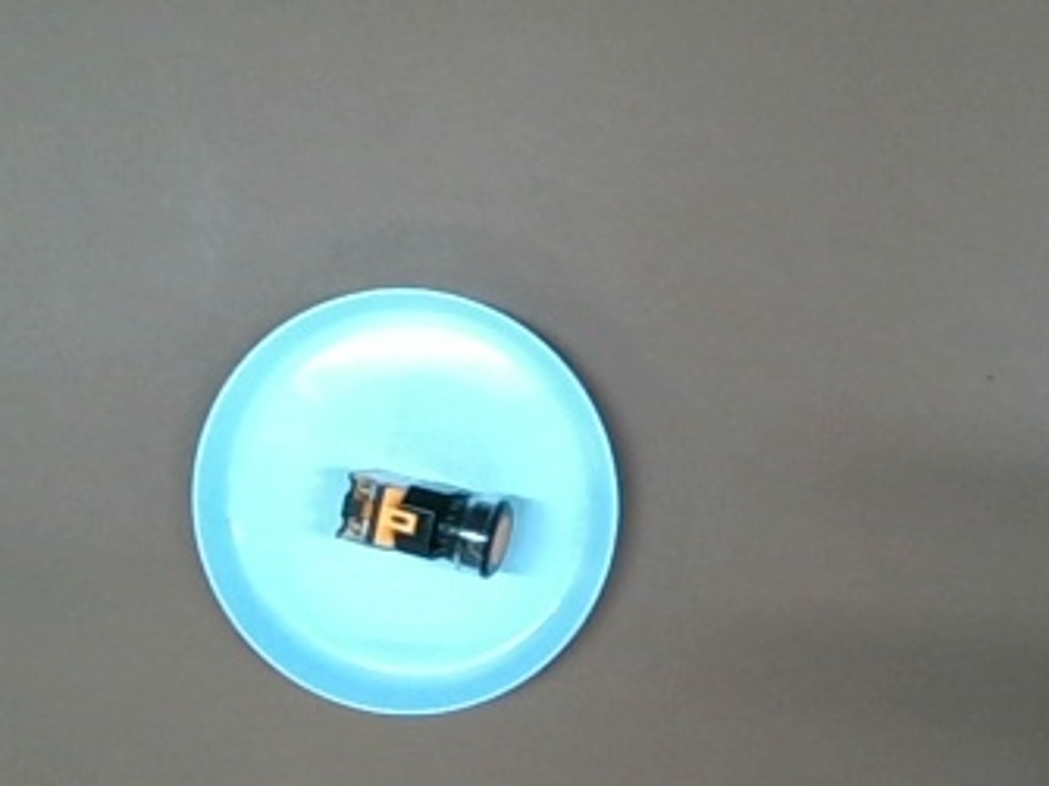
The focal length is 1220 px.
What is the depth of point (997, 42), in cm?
51.5
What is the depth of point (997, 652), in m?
0.539
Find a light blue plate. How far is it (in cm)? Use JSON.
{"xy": [433, 386], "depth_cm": 53.5}
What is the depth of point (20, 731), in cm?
56.3
